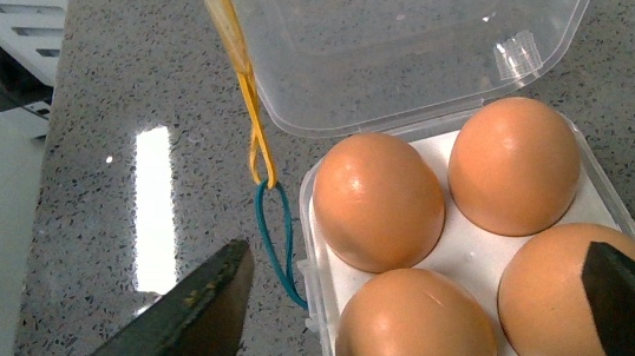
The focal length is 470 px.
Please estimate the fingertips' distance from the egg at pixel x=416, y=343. ~27 millimeters
